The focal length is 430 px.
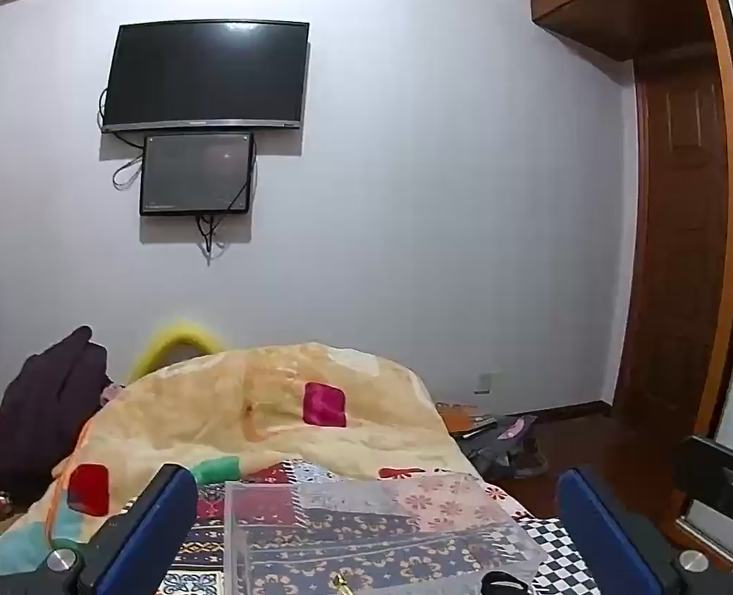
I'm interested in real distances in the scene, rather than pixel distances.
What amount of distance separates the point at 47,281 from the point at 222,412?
113.4 cm

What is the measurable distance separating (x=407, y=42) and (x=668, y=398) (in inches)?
79.84

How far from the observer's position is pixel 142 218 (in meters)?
1.400

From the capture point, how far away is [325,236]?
160.9 centimetres

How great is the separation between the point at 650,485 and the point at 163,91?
246.7 cm

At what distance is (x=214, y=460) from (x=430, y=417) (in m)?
0.460

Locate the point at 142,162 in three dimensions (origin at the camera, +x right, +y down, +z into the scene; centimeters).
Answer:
(-77.4, -48.7, 131.3)

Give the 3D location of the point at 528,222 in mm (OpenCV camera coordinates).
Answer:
(730, -352, 1861)

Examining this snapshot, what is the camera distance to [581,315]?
2.045 meters

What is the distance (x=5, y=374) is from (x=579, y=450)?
2559 mm

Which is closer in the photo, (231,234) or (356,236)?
(231,234)

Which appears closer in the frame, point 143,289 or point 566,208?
point 143,289

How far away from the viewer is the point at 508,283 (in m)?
1.877

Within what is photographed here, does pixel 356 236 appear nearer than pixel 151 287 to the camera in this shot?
No

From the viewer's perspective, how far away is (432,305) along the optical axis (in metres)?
1.781

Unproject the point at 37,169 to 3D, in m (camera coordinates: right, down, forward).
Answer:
(-1.230, -0.522, 1.233)

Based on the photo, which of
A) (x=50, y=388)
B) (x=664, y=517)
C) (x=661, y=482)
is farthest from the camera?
(x=661, y=482)

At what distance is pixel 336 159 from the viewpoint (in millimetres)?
1576

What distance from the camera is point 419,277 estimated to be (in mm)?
1744

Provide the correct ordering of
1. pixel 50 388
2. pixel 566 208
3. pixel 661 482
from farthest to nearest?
pixel 566 208, pixel 661 482, pixel 50 388

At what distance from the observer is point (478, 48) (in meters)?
1.668

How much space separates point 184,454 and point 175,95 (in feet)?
4.005

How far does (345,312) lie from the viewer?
1.676 metres
